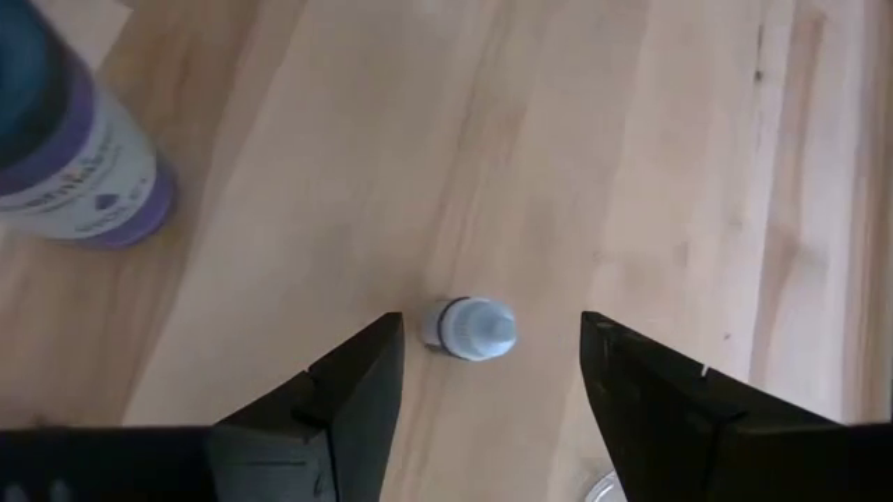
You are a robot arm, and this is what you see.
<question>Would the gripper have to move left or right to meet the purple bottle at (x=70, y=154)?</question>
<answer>left</answer>
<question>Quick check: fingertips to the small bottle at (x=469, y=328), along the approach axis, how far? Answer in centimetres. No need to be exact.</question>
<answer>1 cm</answer>
